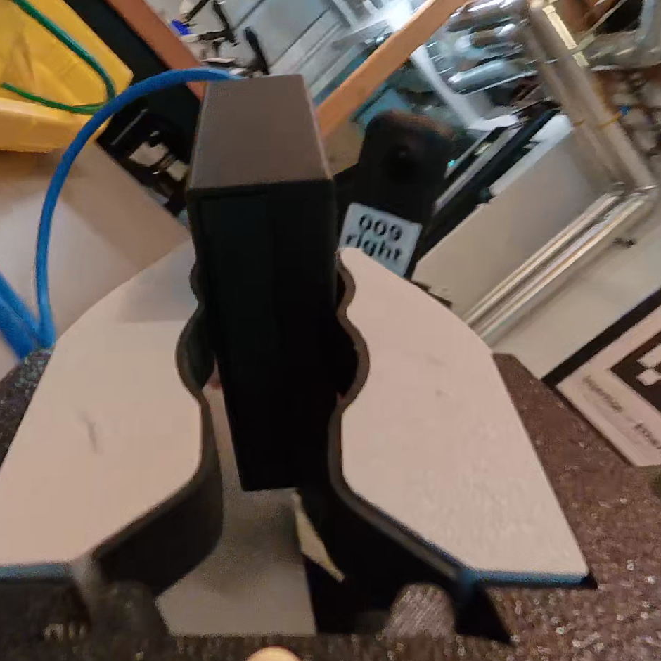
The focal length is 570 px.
In this image, is the black switch near (x=259, y=207) over 20 cm away from the camera?
no
When you look at this picture and think about how far things are from the camera, which would you say is nearer, point (x=140, y=321) or point (x=498, y=84)?
point (x=140, y=321)
Compare point (x=140, y=220) with point (x=604, y=597): which one is closer to the camera?
point (x=604, y=597)
I want to know how far point (x=527, y=633) is from the camera. Report lengths in cm. No need to be exact.
6
